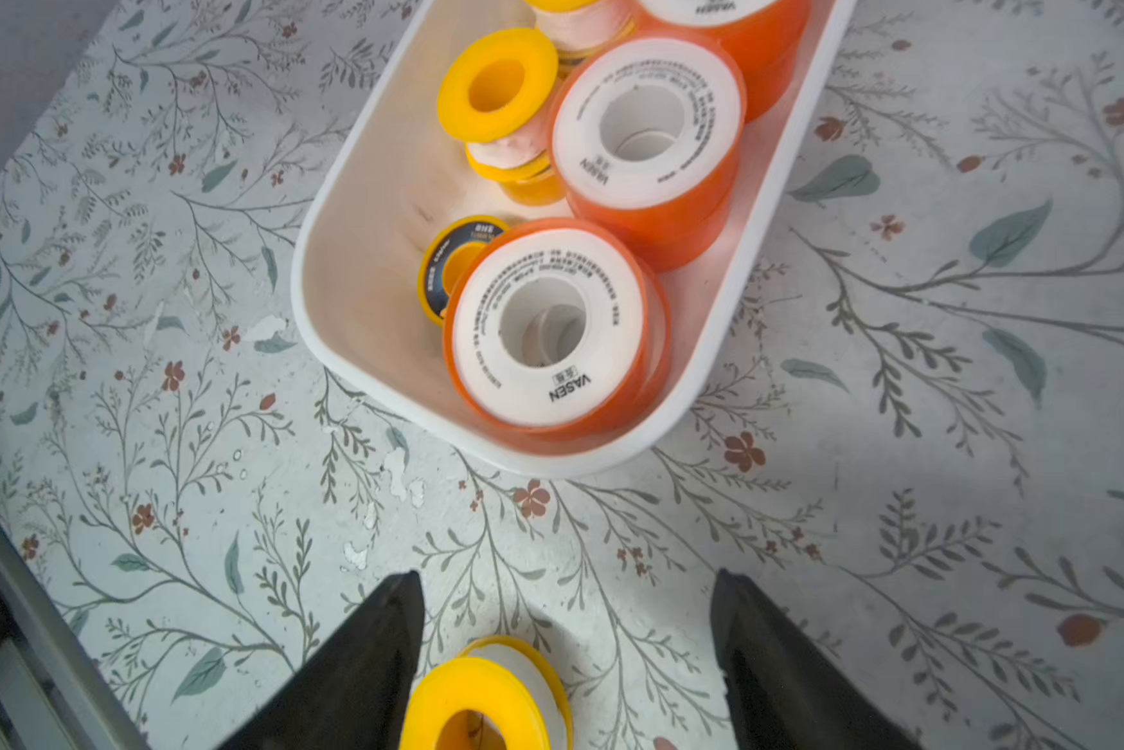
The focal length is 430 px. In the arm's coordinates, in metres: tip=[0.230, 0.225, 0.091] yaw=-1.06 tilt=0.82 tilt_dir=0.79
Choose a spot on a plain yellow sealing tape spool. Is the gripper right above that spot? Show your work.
Plain yellow sealing tape spool: pixel (500, 678)
Where the gripper would land: (627, 561)
Gap right in the picture ≈ -0.040 m
Gap up in the picture ≈ -0.033 m
Picture right, in the arm's axes = (cos(yaw), sin(yaw)) = (cos(-1.06), sin(-1.06)) = (0.489, -0.872)
Picture up, in the arm's axes = (-sin(yaw), cos(yaw)) = (0.872, 0.489)
Move = gap right × picture right + gap up × picture up = -0.040 × (0.489, -0.872) + (-0.033) × (0.872, 0.489) = (-0.048, 0.019) m
Goal = tip + move = (0.230, 0.225) + (-0.048, 0.019) = (0.182, 0.244) m
Length of the move = √((-0.048)² + 0.019²) = 0.052 m
Lined up (within 0.02 m)? 0.052 ≥ 0.02, so no
